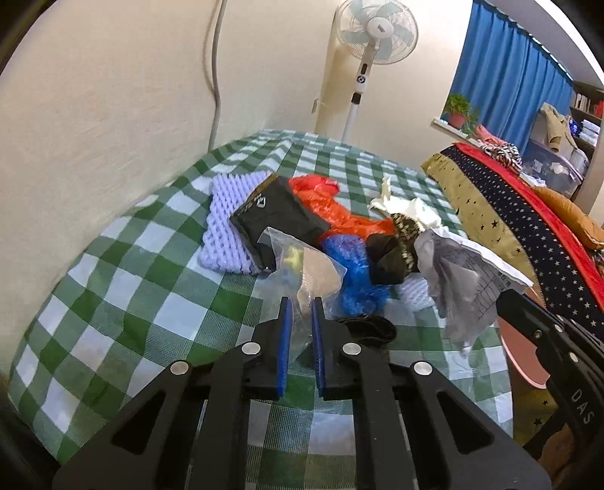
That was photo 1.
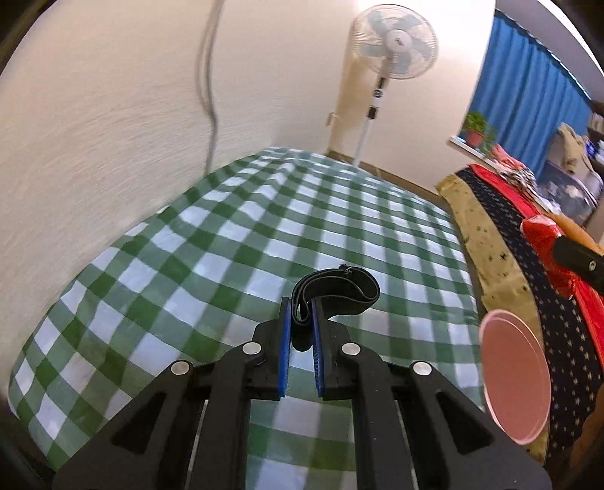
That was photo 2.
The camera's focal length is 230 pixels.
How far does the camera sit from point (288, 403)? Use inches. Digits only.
6.0
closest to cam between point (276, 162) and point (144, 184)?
point (144, 184)
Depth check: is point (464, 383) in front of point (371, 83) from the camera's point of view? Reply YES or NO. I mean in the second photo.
YES
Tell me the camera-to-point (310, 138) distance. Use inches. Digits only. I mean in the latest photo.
37.0
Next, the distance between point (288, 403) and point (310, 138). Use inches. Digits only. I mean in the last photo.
38.9
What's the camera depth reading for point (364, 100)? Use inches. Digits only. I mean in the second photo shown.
48.4
